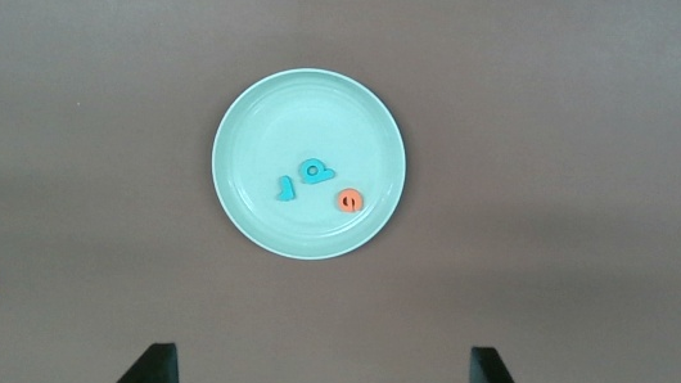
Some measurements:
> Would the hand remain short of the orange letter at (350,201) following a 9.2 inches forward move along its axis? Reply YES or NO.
YES.
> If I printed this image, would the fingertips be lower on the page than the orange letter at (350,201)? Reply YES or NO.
YES.
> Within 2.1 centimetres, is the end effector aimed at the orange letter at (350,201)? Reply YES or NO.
YES.
